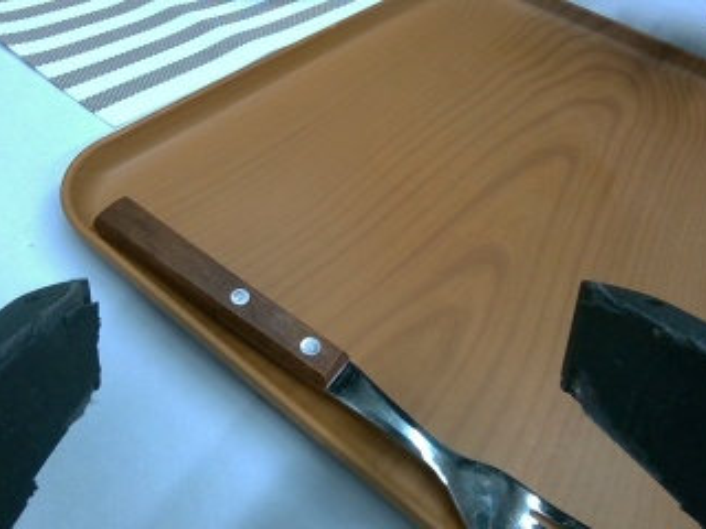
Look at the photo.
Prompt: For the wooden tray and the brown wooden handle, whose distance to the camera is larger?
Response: The wooden tray is further.

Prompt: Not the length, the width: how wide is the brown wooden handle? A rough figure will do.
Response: Somewhere near 15 mm.

